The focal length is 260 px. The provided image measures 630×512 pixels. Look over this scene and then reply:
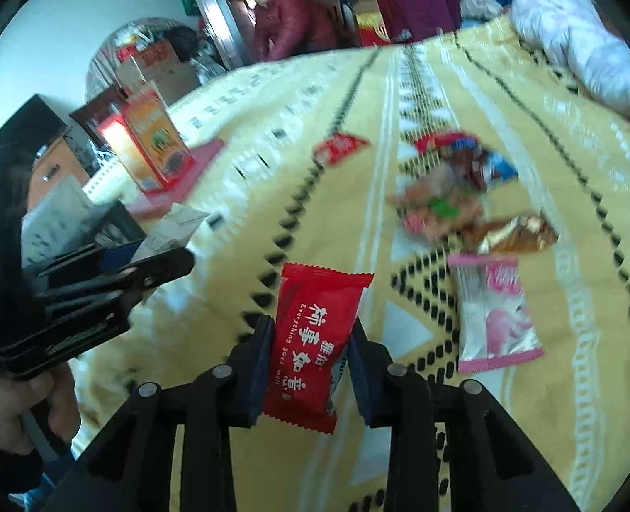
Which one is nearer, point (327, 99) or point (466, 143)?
point (466, 143)

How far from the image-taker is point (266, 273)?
0.201 m

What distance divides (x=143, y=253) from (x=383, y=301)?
0.535 feet

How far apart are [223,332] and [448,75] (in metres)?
0.653

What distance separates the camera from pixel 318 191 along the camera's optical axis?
250mm

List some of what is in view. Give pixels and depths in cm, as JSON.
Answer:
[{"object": "red snack packet", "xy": [310, 343], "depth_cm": 9.6}, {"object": "pink packet", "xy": [492, 314], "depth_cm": 12.8}]

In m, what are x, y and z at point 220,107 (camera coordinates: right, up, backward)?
(-0.260, 0.412, -0.580)

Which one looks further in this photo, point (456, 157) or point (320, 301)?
point (456, 157)

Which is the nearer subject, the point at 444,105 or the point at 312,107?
the point at 444,105

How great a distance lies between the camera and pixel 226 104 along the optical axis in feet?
1.912

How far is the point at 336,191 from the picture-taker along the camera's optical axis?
24.3 centimetres

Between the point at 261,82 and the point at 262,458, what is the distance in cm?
88.4

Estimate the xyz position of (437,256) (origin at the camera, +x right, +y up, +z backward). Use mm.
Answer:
(90, 0, -171)

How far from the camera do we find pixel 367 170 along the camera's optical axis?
0.835 feet

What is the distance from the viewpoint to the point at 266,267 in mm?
205

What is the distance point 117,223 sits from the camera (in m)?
0.237

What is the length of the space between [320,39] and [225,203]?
4.616 ft

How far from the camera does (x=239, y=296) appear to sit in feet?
0.633
